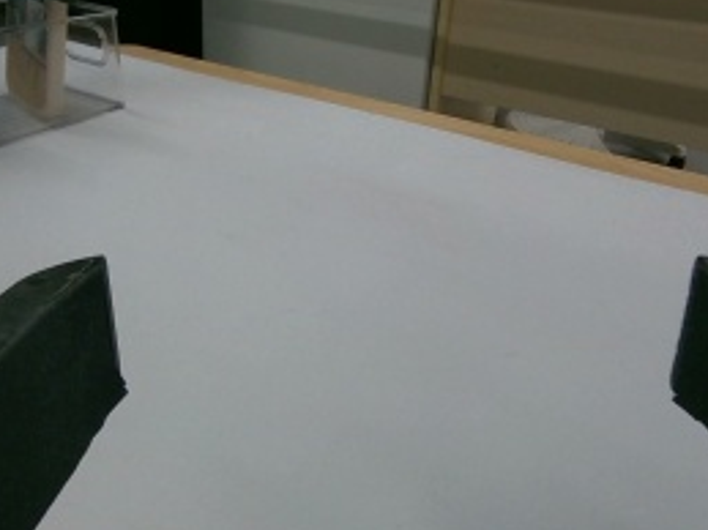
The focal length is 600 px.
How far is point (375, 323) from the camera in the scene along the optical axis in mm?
254

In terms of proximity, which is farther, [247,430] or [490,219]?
[490,219]

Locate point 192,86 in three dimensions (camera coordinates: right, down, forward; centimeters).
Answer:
(-14.6, -16.3, 52.9)

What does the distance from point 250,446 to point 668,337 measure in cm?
18.1

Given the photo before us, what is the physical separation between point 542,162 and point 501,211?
0.299 feet

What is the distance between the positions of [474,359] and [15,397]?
0.193 metres

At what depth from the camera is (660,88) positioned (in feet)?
4.247

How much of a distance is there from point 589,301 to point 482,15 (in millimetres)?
1296

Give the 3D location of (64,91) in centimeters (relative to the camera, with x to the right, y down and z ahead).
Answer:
(-21.4, -12.8, 42.7)

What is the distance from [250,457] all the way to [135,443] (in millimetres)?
38

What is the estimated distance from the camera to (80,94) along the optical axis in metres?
0.440

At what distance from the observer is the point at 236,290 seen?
0.881 feet

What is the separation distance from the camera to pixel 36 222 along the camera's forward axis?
0.311 metres

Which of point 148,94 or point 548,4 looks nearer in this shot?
point 148,94

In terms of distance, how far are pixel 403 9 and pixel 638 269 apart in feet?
4.339

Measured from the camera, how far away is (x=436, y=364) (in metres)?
0.234

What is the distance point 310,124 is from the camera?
457mm

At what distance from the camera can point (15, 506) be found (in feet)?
0.226

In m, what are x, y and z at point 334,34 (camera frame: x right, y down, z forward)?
(-0.052, -0.624, 1.576)

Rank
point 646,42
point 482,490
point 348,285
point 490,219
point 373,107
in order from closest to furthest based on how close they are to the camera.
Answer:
point 482,490 < point 348,285 < point 490,219 < point 373,107 < point 646,42

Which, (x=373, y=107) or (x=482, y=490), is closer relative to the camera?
(x=482, y=490)

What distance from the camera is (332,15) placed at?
1.553 metres

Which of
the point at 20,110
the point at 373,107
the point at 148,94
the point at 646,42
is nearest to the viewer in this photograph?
the point at 20,110
